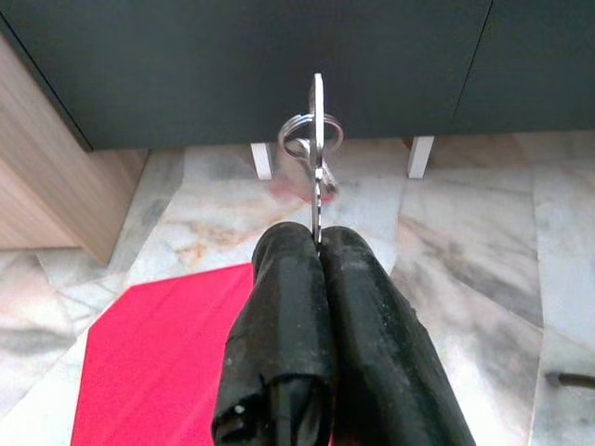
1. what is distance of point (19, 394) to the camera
73 cm
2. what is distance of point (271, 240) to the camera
8 cm
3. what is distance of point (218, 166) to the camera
106 cm
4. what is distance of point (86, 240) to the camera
81 cm
